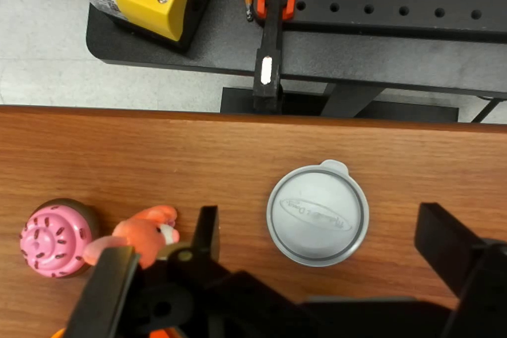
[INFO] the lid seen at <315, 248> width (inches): 2.7
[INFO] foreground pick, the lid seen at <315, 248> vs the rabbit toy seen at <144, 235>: rabbit toy
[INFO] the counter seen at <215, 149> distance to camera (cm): 26.1
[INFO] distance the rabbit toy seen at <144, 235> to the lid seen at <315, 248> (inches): 4.5
